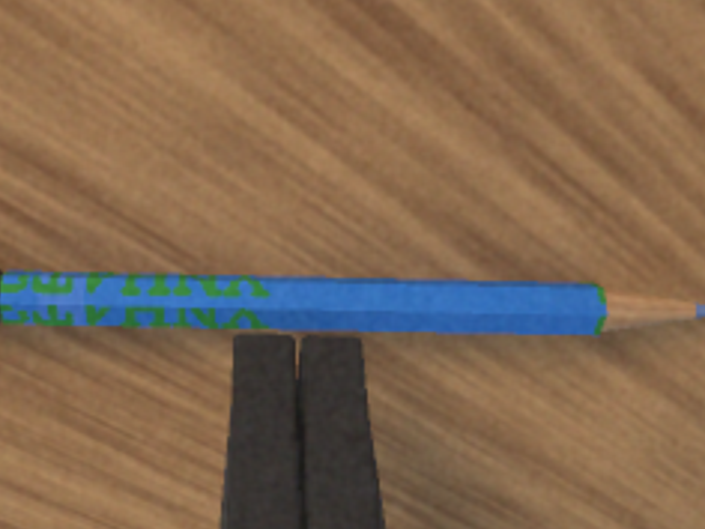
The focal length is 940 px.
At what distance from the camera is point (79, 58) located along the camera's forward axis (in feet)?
0.401

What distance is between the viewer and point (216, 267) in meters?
0.149

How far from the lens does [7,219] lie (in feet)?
0.454

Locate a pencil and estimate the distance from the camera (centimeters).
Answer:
(288, 303), 14.5 centimeters

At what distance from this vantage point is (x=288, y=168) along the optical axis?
0.451ft
